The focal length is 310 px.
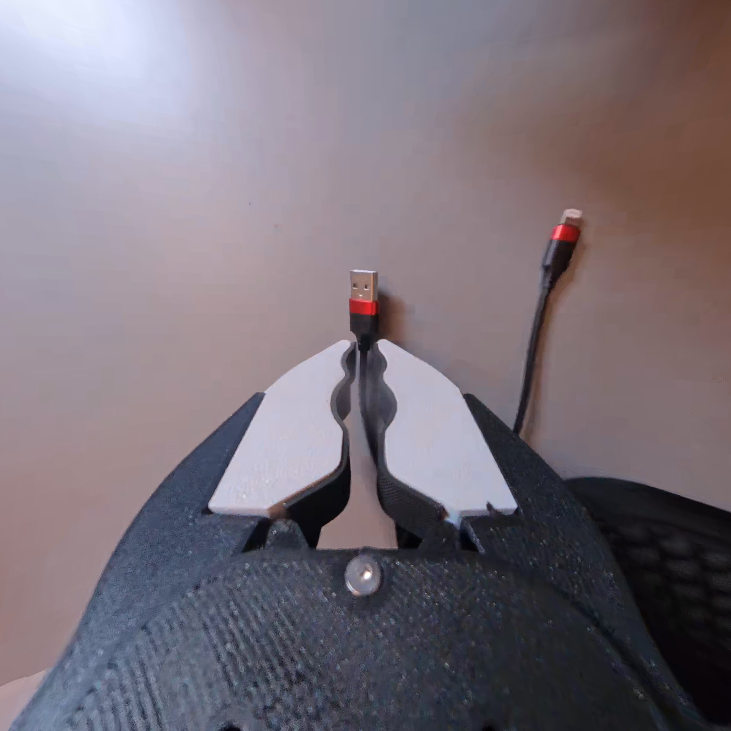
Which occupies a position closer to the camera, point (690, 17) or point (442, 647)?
point (442, 647)

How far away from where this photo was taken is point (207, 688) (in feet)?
0.128

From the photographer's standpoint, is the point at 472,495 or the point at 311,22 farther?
the point at 311,22

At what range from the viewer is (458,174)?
0.435ft

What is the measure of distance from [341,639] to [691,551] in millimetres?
199

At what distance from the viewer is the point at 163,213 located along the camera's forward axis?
0.463ft

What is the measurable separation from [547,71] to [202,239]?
161 millimetres

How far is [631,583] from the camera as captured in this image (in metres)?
0.154

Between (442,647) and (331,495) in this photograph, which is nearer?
(442,647)

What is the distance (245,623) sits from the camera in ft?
0.146

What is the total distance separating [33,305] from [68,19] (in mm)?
123

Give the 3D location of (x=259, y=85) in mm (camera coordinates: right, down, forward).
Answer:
(-44, -117, 128)

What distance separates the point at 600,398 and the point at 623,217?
8.3 cm

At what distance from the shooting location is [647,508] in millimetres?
147

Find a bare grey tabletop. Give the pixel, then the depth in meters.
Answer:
(158,237), 0.144 meters

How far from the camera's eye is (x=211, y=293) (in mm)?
149

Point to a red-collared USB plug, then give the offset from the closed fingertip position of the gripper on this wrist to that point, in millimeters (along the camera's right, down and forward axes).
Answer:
[363, 291], offset (0, -23, -11)

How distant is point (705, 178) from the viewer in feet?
0.422

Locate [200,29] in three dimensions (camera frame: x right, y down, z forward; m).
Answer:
(-0.067, -0.135, 0.124)
